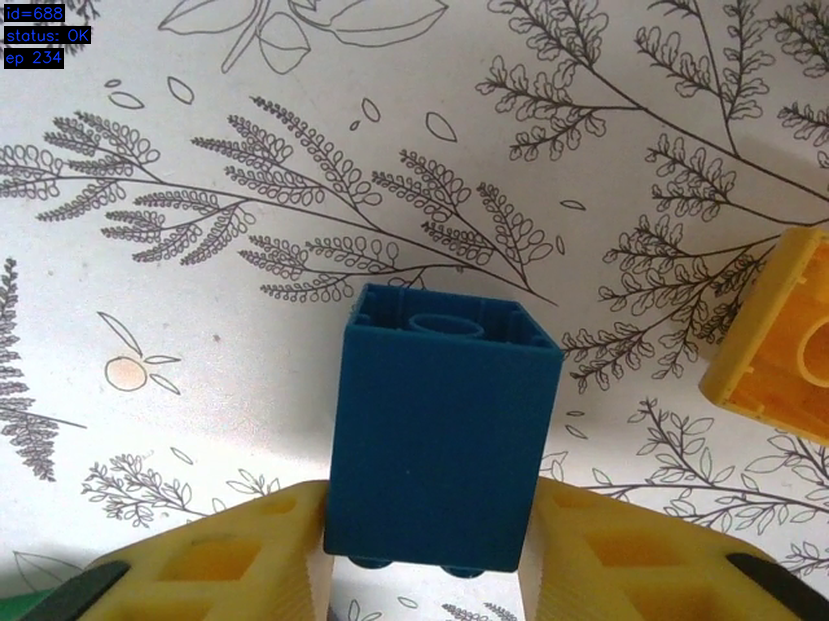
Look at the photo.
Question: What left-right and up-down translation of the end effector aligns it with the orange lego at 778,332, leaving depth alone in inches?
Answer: 2.3 right; 1.3 up

